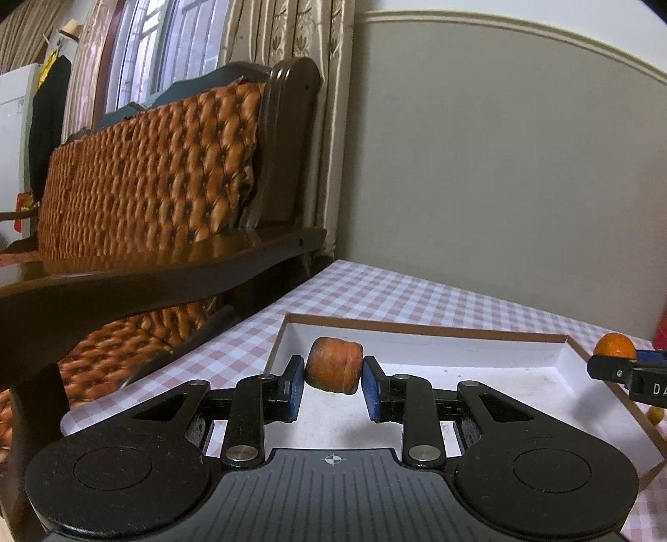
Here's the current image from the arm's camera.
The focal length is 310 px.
What distance separates the surface at <506, 435> from the camera?
(A) 10 cm (B) 4 cm (C) 6 cm
Answer: (C)
Please tell me the depth of the surface at <452, 190> as seen from the camera.
(A) 52 cm (B) 27 cm (C) 102 cm
Answer: (A)
Along the viewing direction, how far away is the surface at <218, 171>?
(A) 134 cm (B) 80 cm (C) 48 cm (D) 29 cm
Answer: (C)
Compared with the surface at <494, 302>, is the surface at <446, 255> closer to the camera?
(A) Yes (B) No
Answer: (B)
In the actual world, the surface at <446, 255> is how far from the surface at <218, 171>?
(A) 82 cm (B) 153 cm (C) 44 cm
Answer: (C)
Depth to the surface at <552, 94>, please.
(A) 390 cm (B) 37 cm (C) 82 cm (D) 179 cm
Answer: (B)
